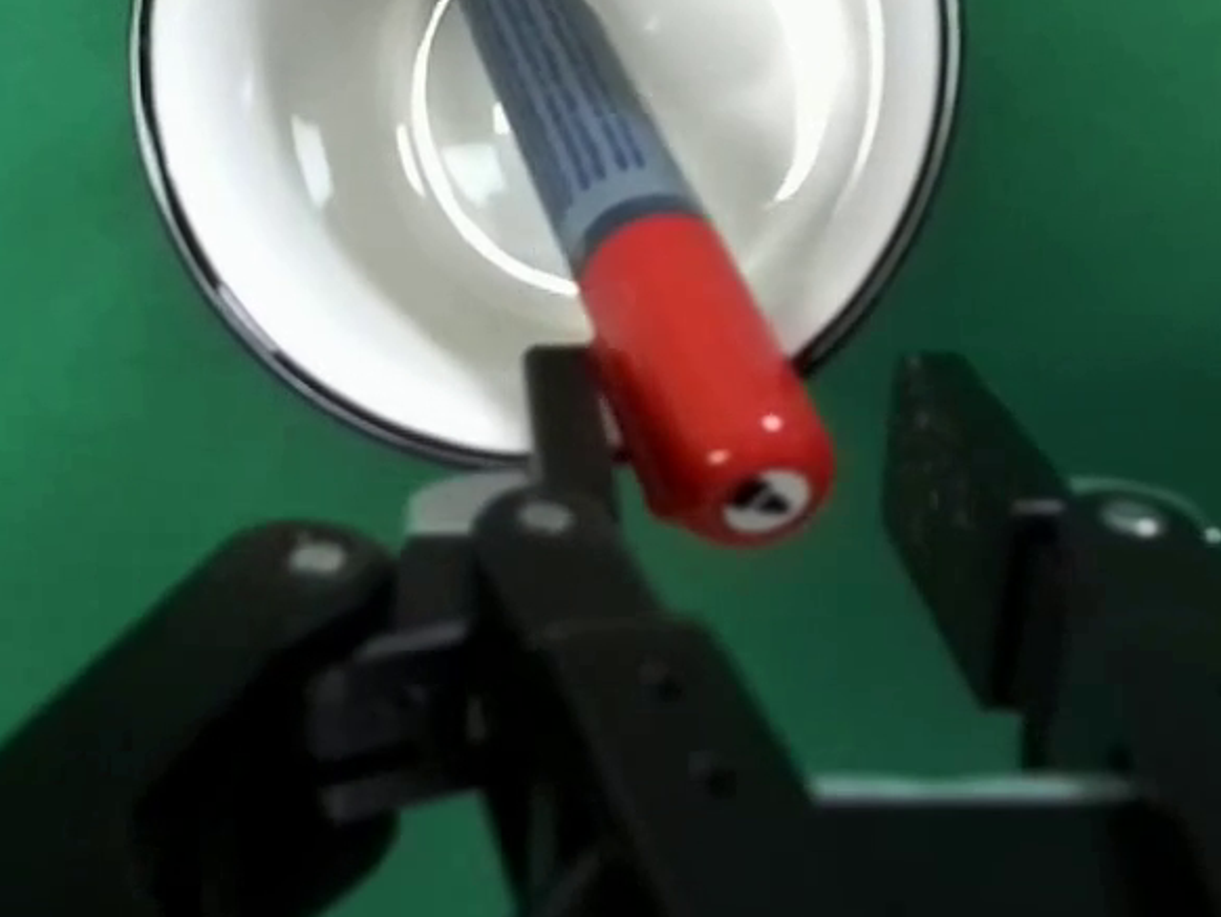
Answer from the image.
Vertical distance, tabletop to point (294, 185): 79 mm
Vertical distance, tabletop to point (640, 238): 105 mm
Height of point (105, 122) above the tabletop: 0 mm
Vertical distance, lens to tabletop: 268 mm
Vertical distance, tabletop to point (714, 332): 116 mm
